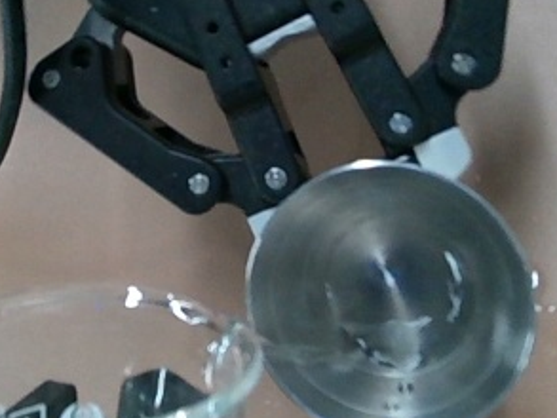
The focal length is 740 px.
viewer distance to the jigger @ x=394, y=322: 14cm
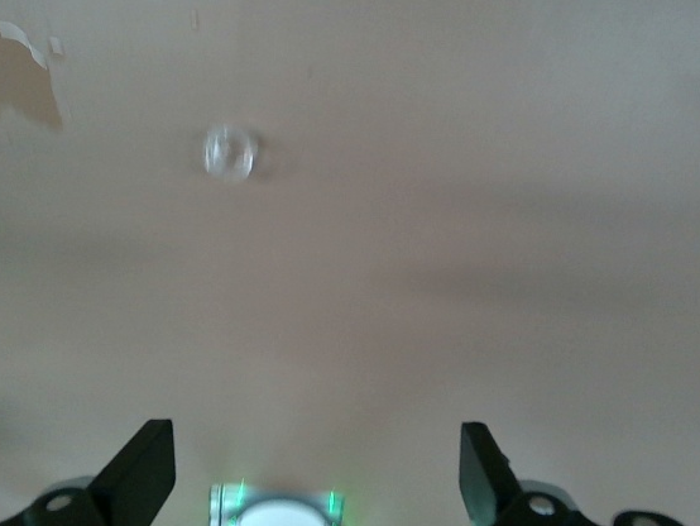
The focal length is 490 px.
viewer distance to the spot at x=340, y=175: 55cm
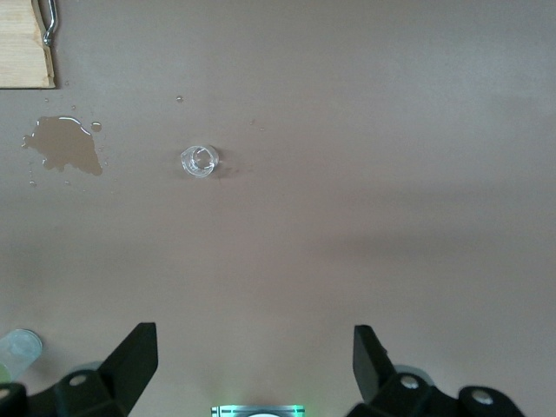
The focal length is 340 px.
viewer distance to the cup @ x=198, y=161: 57cm
